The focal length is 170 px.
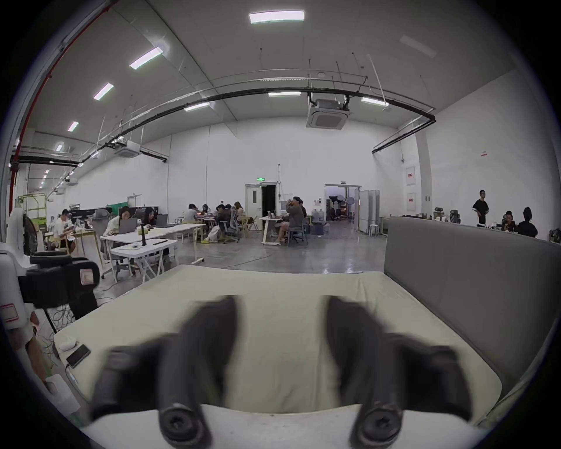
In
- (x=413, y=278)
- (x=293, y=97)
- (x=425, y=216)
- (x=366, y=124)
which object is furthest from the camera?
(x=366, y=124)

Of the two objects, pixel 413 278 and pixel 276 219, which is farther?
pixel 276 219

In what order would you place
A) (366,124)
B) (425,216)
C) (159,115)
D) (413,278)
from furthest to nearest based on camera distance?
1. (366,124)
2. (425,216)
3. (159,115)
4. (413,278)

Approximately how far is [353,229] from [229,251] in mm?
5939

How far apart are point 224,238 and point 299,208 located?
2.508 metres

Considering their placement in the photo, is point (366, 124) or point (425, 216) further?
point (366, 124)

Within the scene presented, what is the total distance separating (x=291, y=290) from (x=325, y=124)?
4.261 metres

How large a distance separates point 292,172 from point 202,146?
182.75 inches

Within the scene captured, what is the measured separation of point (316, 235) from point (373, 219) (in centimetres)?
240.3

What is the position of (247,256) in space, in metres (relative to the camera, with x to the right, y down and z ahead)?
(-0.730, 0.702, 3.528)

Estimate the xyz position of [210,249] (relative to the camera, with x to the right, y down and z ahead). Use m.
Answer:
(-1.814, 0.638, 4.034)

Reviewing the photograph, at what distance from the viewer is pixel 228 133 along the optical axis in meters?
6.930

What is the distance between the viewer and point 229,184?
7.199 m

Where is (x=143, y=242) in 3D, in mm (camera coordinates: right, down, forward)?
(-1268, 168, 1189)

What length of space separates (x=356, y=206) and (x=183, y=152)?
8.975 meters

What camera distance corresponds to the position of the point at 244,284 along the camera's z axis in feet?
3.853

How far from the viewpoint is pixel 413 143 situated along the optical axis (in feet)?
17.758

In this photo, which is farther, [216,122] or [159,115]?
[216,122]

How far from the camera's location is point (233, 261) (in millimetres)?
3202

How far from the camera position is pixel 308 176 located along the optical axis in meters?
6.969

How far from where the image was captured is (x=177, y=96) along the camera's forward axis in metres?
3.895

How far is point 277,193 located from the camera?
7095mm

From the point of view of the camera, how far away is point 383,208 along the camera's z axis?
683.9 cm
